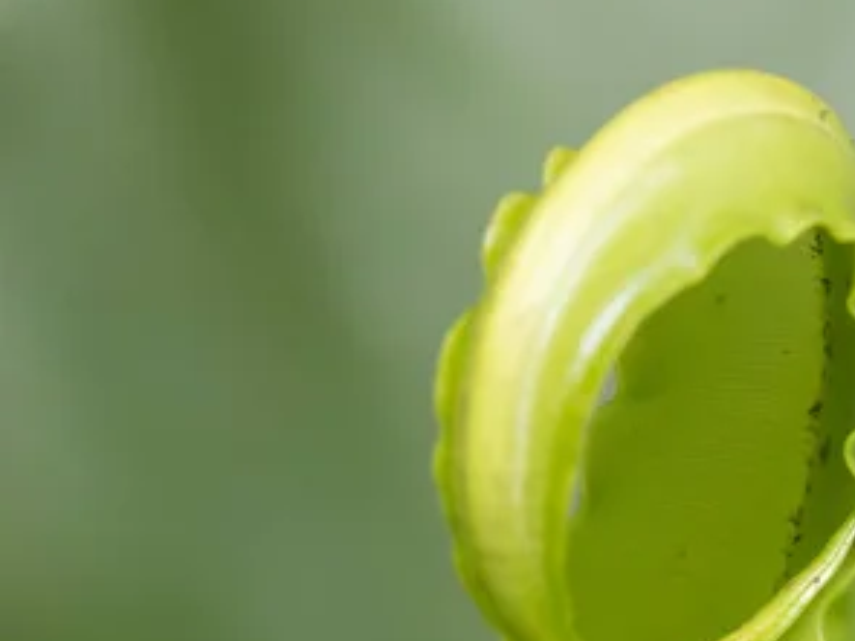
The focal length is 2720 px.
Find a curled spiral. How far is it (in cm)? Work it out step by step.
Location: (598, 311)
Opposite edges: (517, 636), (772, 79)
Span in the image = sqrt((772 - 517)^2 + (636 - 79)^2) = 613 px
Real span: about 4.0 cm
Depth = focal length * real span / span in the image = 2720 * 4.0 / 613 = 17.7 cm
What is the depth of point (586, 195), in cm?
17.7
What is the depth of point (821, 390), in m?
0.205
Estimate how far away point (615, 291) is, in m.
0.176
